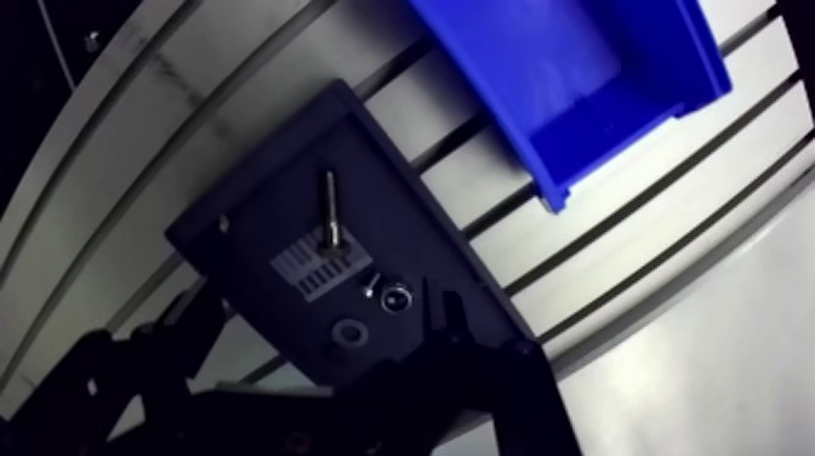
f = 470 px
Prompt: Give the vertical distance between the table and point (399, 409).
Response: Its height is 172 mm.

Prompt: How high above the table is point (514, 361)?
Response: It's 154 mm up.

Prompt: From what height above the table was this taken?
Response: The camera is at 241 mm.

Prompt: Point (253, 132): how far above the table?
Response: It's 0 mm up.

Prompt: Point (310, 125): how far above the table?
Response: It's 29 mm up.

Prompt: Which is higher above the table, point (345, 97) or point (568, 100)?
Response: Point (345, 97) is higher.

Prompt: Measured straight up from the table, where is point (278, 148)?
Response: It's 29 mm up.

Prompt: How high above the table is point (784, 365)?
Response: Its height is 16 mm.

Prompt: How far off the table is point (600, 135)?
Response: It's 26 mm up.

